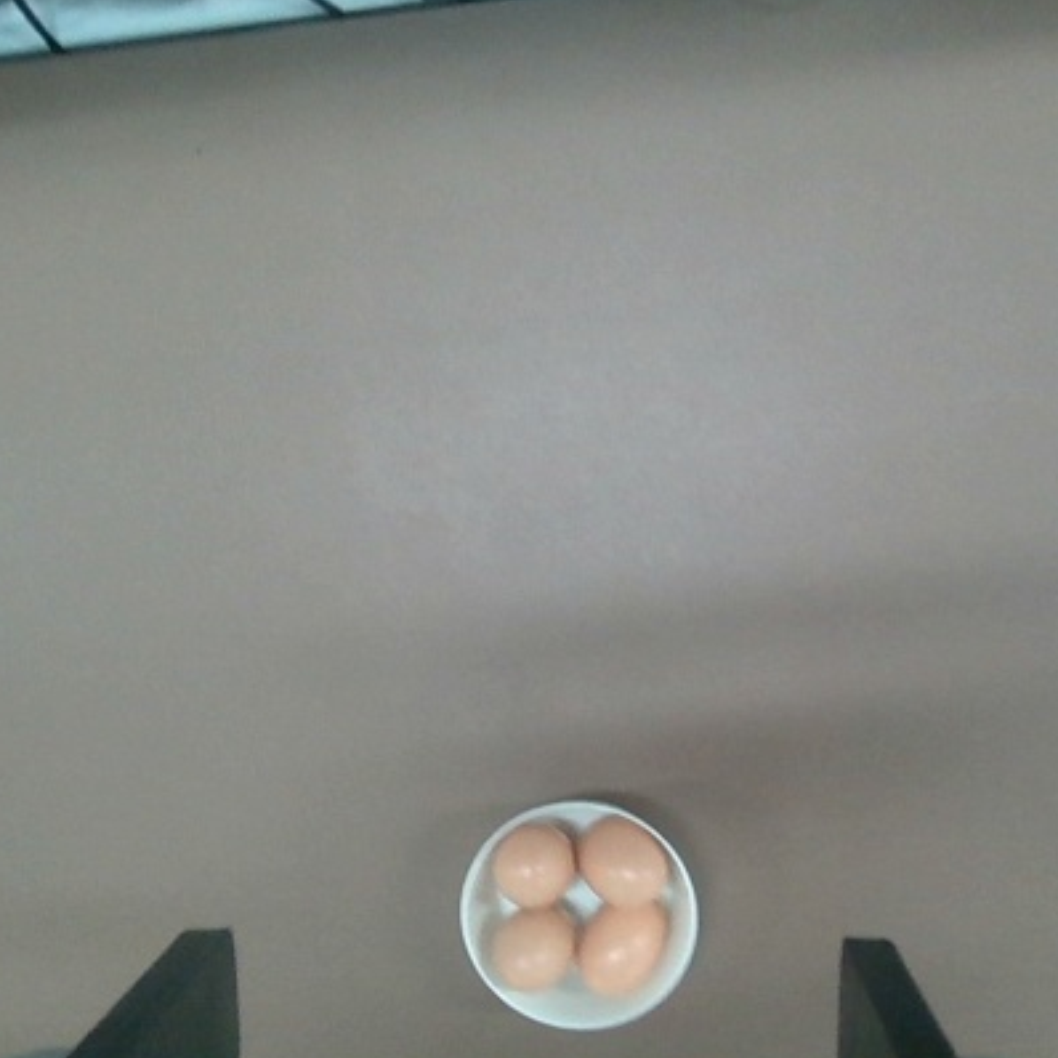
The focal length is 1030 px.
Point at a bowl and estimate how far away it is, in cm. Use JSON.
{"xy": [570, 1008], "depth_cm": 53.0}
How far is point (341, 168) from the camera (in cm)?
53.6
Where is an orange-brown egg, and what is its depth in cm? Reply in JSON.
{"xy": [535, 870], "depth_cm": 51.0}
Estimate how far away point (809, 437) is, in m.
0.540
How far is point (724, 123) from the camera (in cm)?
52.8
